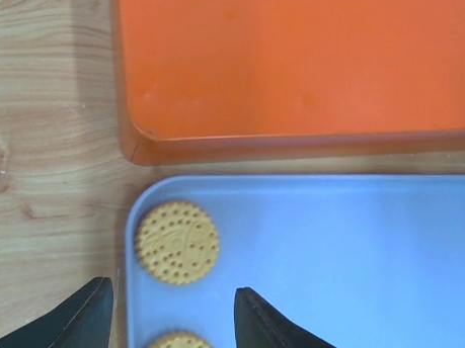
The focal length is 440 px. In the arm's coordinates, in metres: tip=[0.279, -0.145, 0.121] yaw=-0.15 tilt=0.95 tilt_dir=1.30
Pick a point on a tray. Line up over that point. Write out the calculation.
Tray: pixel (408, 264)
Where the gripper would land: (143, 283)
Error right in the image: about 0.172 m
Error up in the image: about 0.015 m
Image right, in the arm's axes = (cos(yaw), sin(yaw)) = (cos(-0.15), sin(-0.15)) = (0.989, -0.149)
Image up, in the arm's axes = (-sin(yaw), cos(yaw)) = (0.149, 0.989)
Move = error right * image right + error up * image up = 0.172 * (0.989, -0.149) + 0.015 * (0.149, 0.989) = (0.172, -0.011) m
New position = tip + move = (0.279, -0.145) + (0.172, -0.011) = (0.451, -0.156) m
Length of the move = sqrt(0.172^2 + (-0.011)^2) = 0.172 m
Lined up before moving (within 0.02 m)? 0.172 >= 0.02, so no
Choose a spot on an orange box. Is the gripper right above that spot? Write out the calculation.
Orange box: pixel (268, 75)
Where the gripper would land: (143, 283)
Error right in the image: about 0.048 m
Error up in the image: about 0.098 m
Image right, in the arm's axes = (cos(yaw), sin(yaw)) = (cos(-0.15), sin(-0.15)) = (0.989, -0.149)
Image up, in the arm's axes = (-sin(yaw), cos(yaw)) = (0.149, 0.989)
Move = error right * image right + error up * image up = 0.048 * (0.989, -0.149) + 0.098 * (0.149, 0.989) = (0.062, 0.090) m
New position = tip + move = (0.279, -0.145) + (0.062, 0.090) = (0.341, -0.055) m
Length of the move = sqrt(0.062^2 + 0.090^2) = 0.109 m
Lined up (within 0.02 m)? 0.109 >= 0.02, so no
